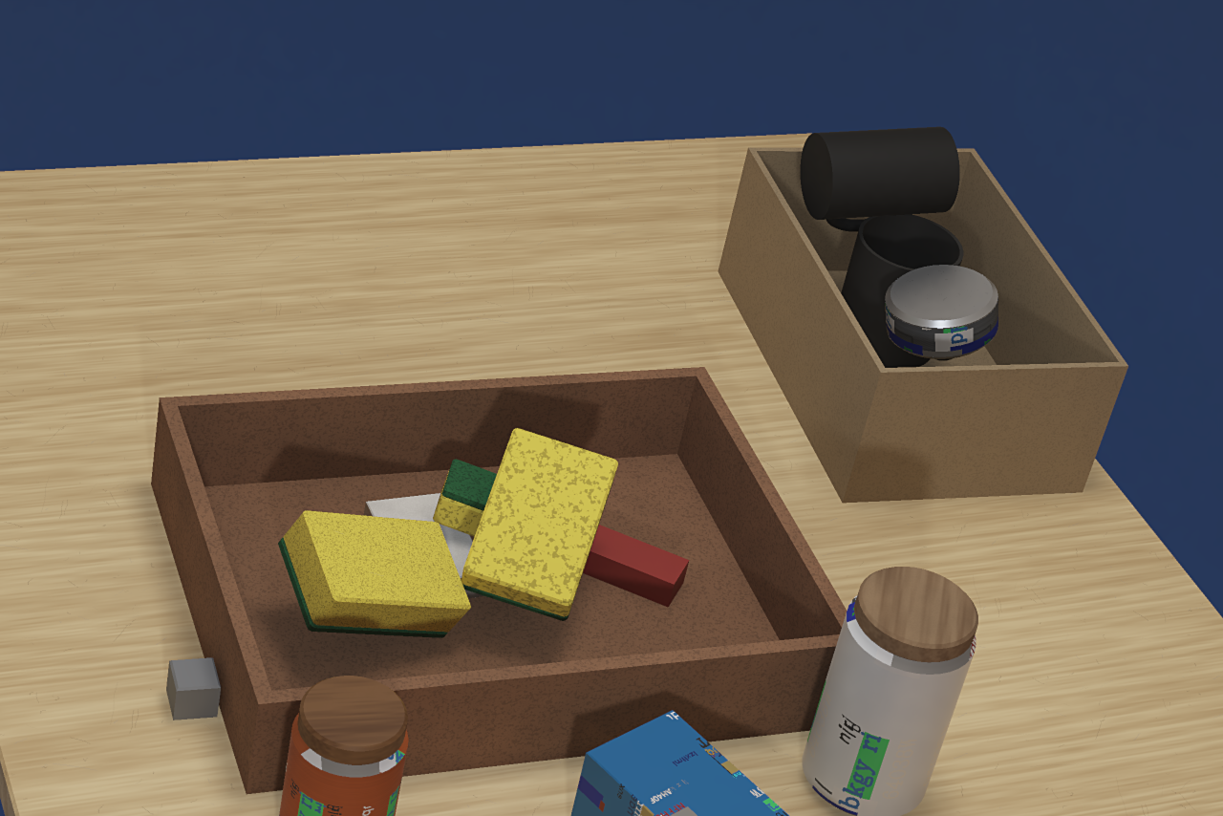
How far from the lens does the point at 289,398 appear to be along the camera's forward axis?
1782mm

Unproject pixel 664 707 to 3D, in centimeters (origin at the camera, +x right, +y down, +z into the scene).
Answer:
(3.4, 19.0, 165.9)

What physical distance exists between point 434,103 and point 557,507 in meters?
2.506

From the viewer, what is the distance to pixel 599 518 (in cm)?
172.3

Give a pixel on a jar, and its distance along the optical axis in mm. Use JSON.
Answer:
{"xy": [346, 750], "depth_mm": 1487}

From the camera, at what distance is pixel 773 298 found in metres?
2.039

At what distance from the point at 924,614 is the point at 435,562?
1.066 ft

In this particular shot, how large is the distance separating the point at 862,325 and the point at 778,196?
0.125 meters

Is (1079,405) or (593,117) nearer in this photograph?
(1079,405)

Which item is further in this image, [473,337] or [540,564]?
[473,337]

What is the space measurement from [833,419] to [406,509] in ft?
1.128

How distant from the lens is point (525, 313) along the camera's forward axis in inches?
80.70

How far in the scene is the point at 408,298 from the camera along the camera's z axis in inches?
80.23

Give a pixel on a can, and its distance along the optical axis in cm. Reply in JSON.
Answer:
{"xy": [941, 311], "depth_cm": 195.4}

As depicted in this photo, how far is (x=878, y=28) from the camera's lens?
4.647 m

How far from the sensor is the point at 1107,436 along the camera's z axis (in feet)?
12.275

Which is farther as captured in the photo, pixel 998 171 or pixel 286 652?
pixel 998 171

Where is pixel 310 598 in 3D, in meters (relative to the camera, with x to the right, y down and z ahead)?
(-0.190, 0.120, 1.646)

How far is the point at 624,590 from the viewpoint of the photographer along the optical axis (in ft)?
5.891
